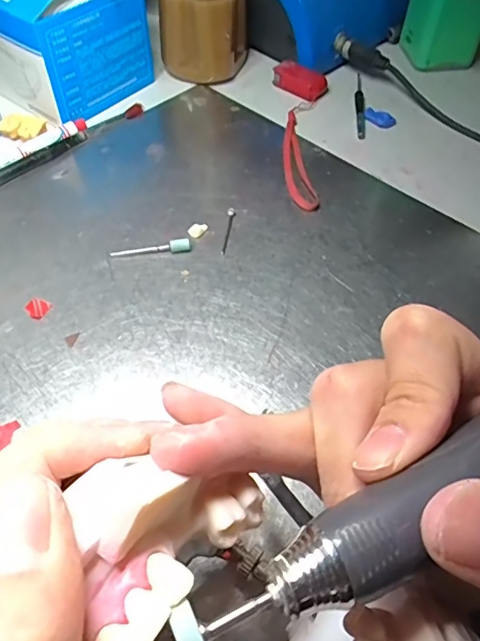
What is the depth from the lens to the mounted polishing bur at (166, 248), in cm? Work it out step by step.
Opposite edges: (109, 255), (191, 244)
True size across the view ≈ 5.1 cm
Size in pixels = sqrt((191 - 109)^2 + (255 - 244)^2) = 83 px
Focal length ≈ 510 px
Distance = focal length * true size / size in pixels = 510 * 5.1 / 83 = 31.3 cm
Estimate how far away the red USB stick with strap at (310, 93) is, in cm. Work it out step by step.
Opposite edges: (300, 65), (300, 207)
True size across the view ≈ 10.7 cm
Size in pixels = 207 - 65 = 142 px
Distance = focal length * true size / size in pixels = 510 * 10.7 / 142 = 38.4 cm
